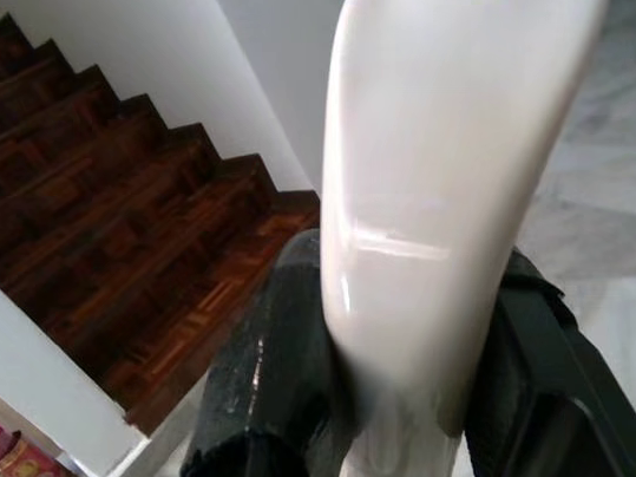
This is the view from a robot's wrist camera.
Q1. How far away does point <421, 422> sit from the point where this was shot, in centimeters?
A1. 6.6

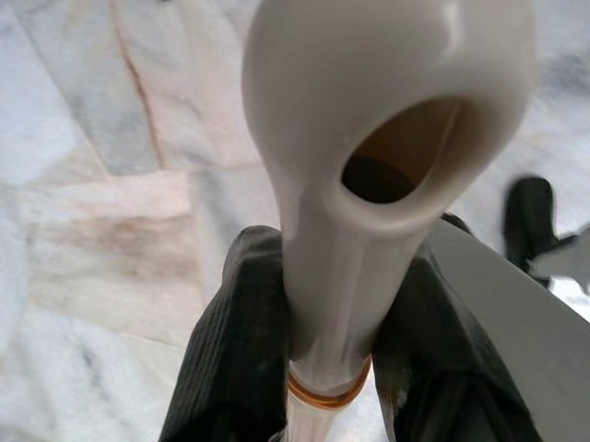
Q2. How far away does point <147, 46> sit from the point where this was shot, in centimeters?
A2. 63.1

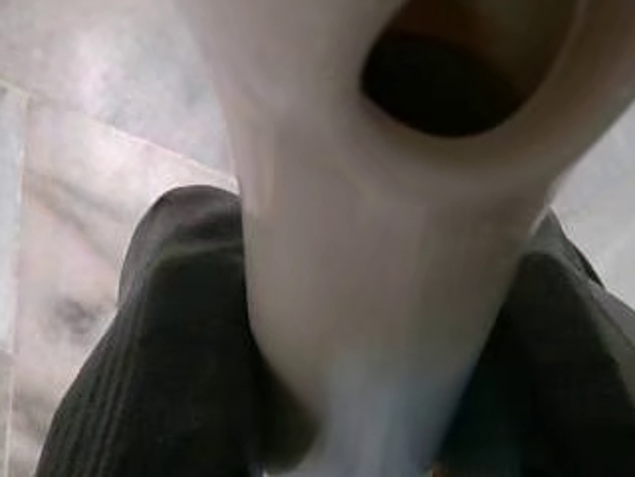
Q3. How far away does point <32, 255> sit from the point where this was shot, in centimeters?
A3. 69.0

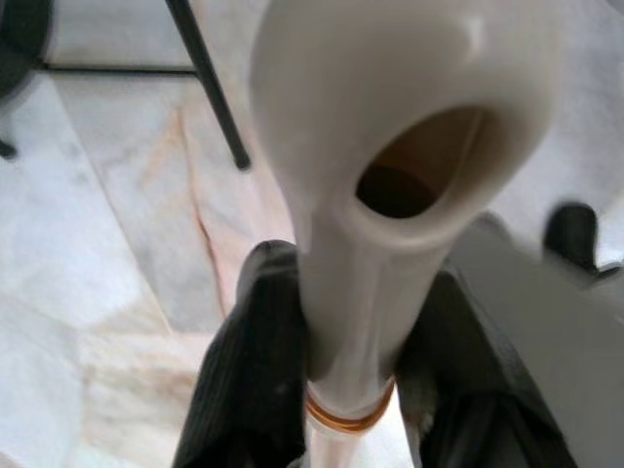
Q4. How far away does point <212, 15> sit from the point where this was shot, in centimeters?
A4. 62.4

